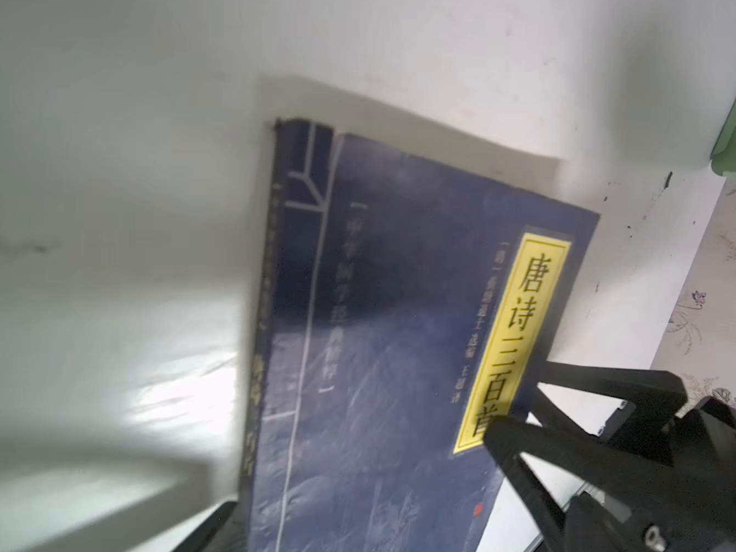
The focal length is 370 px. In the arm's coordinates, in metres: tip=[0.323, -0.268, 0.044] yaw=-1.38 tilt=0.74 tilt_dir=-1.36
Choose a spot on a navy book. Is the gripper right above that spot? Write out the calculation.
Navy book: at (422, 264)
Spot straight below the gripper: (331, 443)
Offset right in the image ≈ 0.034 m
Offset up in the image ≈ 0.049 m
Image right, in the arm's axes = (cos(yaw), sin(yaw)) = (cos(-1.38), sin(-1.38)) = (0.190, -0.982)
Image up, in the arm's axes = (-sin(yaw), cos(yaw)) = (0.982, 0.190)
Move = offset right × image right + offset up × image up = 0.034 × (0.190, -0.982) + 0.049 × (0.982, 0.190) = (0.055, -0.024) m
Goal = tip + move = (0.323, -0.268) + (0.055, -0.024) = (0.378, -0.292) m
Distance to move = √(0.055² + (-0.024)²) = 0.060 m
Lined up (within 0.02 m)? 0.060 ≥ 0.02, so no
